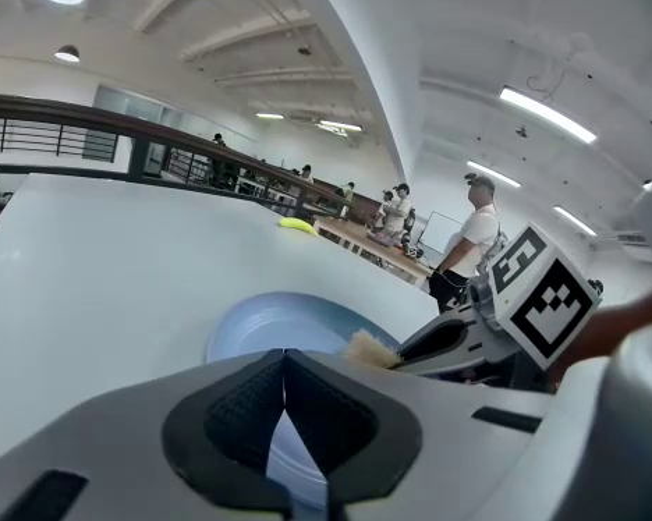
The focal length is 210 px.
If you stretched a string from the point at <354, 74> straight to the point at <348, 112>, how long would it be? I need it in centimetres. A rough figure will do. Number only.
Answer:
394
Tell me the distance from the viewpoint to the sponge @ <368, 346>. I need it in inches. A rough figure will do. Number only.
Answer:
9
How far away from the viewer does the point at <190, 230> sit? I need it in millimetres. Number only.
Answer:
409
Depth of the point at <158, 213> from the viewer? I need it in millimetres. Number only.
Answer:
406
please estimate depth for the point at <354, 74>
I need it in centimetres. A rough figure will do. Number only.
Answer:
166
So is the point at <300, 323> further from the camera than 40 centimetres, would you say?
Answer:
no
